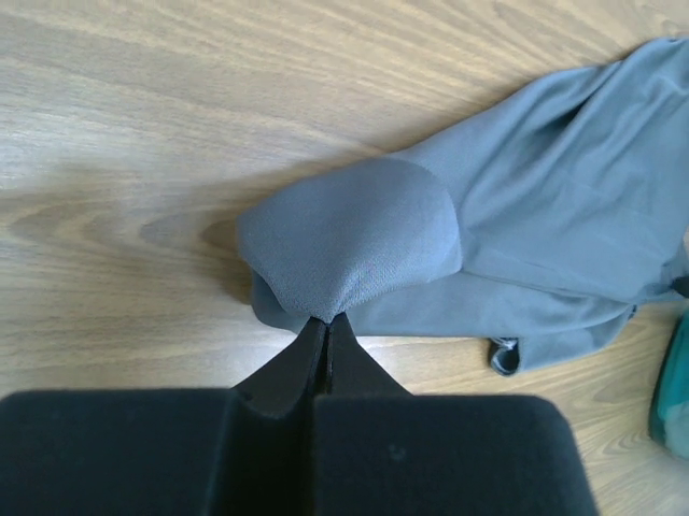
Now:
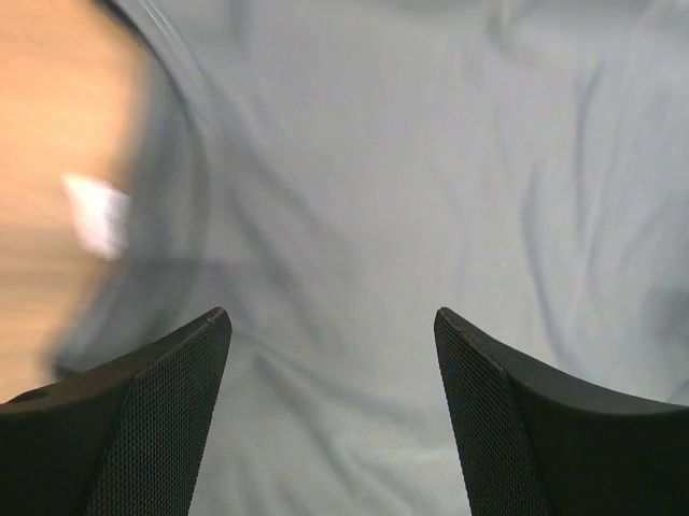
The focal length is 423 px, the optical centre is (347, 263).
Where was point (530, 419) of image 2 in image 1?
on the gripper
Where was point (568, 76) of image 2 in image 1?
out of view
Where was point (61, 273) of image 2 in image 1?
[26, 76]
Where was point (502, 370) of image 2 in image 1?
on the gripper
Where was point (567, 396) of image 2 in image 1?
on the gripper
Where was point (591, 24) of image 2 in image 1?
out of view
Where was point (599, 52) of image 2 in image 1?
out of view
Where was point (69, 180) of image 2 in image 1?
out of view
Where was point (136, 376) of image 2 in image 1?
on the gripper
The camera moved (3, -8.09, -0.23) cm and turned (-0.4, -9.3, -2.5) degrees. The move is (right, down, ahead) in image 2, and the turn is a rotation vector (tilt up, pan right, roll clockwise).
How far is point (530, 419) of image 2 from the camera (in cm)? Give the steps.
Match in image 1: it moves with the camera, so can't triangulate
Depth by eye ≈ 7.1 cm
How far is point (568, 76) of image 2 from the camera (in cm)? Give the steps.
Match in image 1: out of view, so can't triangulate
Depth by eye ≈ 27.2 cm
